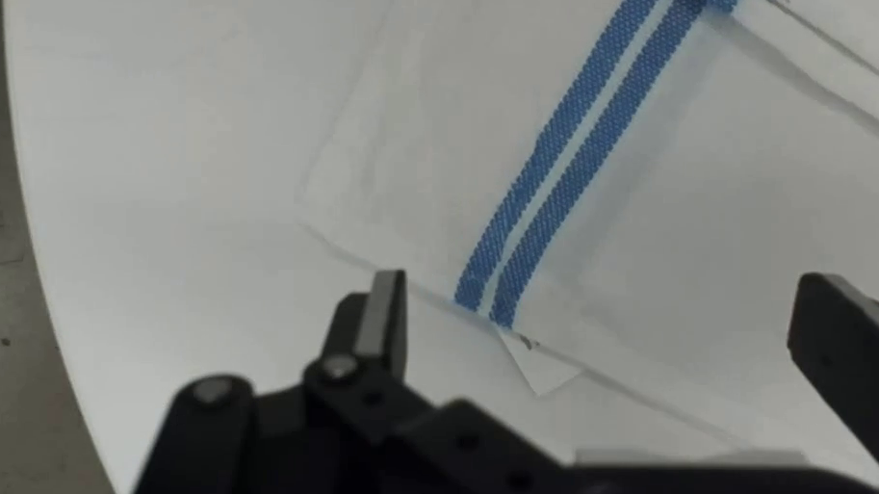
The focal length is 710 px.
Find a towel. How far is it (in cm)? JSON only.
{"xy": [606, 170], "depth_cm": 24.8}
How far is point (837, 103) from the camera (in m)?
0.25
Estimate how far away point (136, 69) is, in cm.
23.2
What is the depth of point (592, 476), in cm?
9.0
